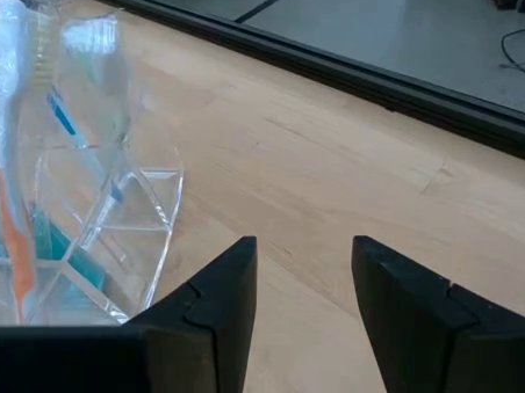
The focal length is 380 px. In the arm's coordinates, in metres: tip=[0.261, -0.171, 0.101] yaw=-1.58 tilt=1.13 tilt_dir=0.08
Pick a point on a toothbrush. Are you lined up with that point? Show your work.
Toothbrush: pixel (19, 58)
Where the gripper would land, going straight down: (325, 367)
Error right in the picture ~ -0.082 m
Error up in the picture ~ 0.048 m
Picture right, in the arm's axes = (cos(yaw), sin(yaw)) = (cos(-1.58), sin(-1.58)) = (-0.009, -1.000)
Picture up, in the arm's axes = (-sin(yaw), cos(yaw)) = (1.000, -0.009)
Move = error right * picture right + error up * picture up = -0.082 * (-0.009, -1.000) + 0.048 * (1.000, -0.009) = (0.049, 0.082) m
Goal = tip + move = (0.261, -0.171) + (0.049, 0.082) = (0.310, -0.089) m
Length of the move = sqrt(0.049**2 + 0.082**2) = 0.096 m
Lined up (within 0.02 m)? 0.096 >= 0.02, so no
